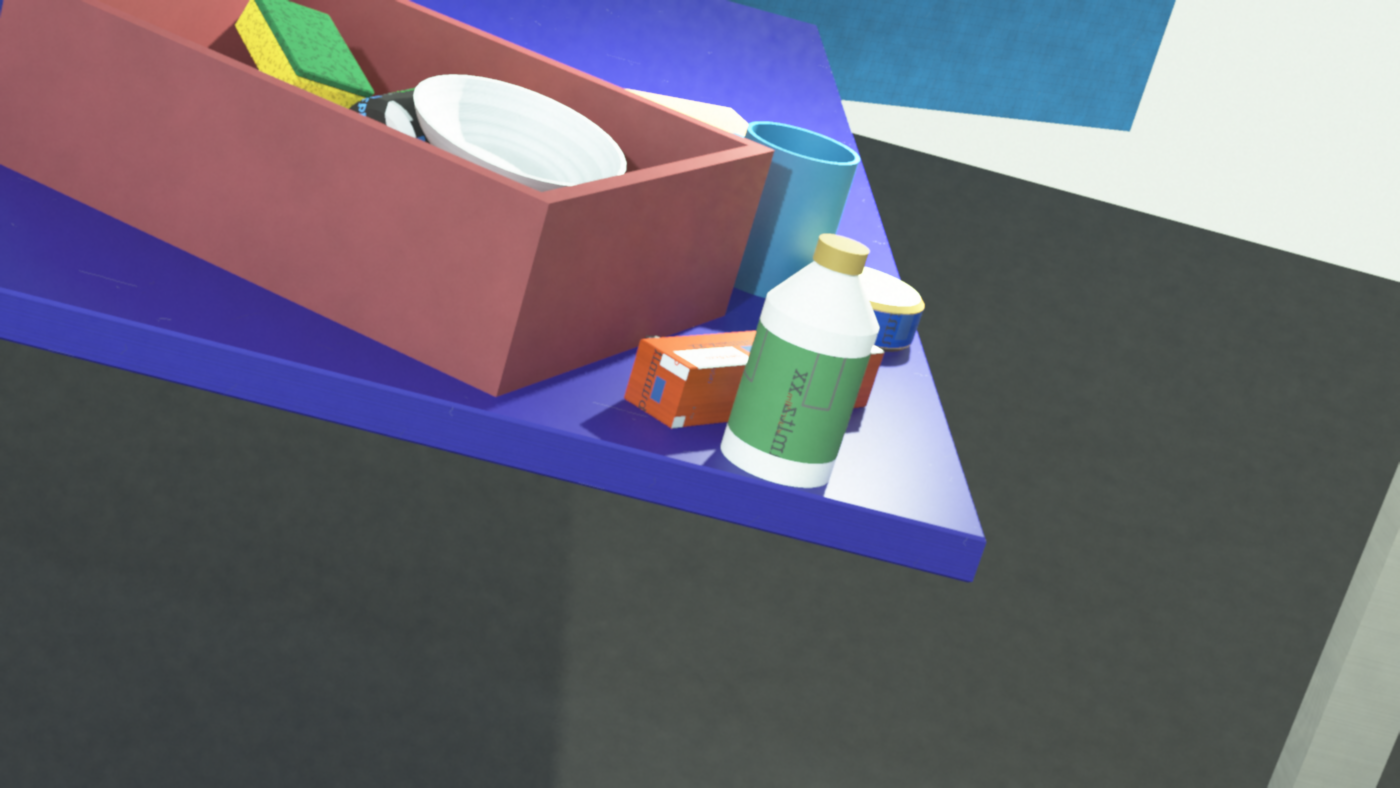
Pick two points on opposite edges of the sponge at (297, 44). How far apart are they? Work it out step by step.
Real size ~ 8.8 cm
Opposite edges: (239, 19), (362, 72)
Size in the image = sqrt((362 - 239)**2 + (72 - 19)**2) = 134 px
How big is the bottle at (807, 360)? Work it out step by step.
Real size ~ 14.6 cm
Opposite edges: (769, 480), (846, 238)
Size in the image = sqrt((846 - 769)**2 + (480 - 238)**2) = 254 px
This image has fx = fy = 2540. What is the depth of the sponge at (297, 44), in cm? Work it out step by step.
Distance from the camera = focal length * real size / size in the image = 2540 * 8.8 / 134 = 166.8 cm
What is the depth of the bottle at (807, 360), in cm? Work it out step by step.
Distance from the camera = focal length * real size / size in the image = 2540 * 14.6 / 254 = 146.0 cm
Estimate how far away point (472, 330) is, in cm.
146.1
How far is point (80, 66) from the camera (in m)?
1.554
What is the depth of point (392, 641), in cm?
306.1
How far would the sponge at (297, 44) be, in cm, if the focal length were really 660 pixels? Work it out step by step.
Distance from the camera = focal length * real size / size in the image = 660 * 8.8 / 134 = 43.3 cm
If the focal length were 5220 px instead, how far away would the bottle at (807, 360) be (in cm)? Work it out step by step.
Distance from the camera = focal length * real size / size in the image = 5220 * 14.6 / 254 = 300.0 cm
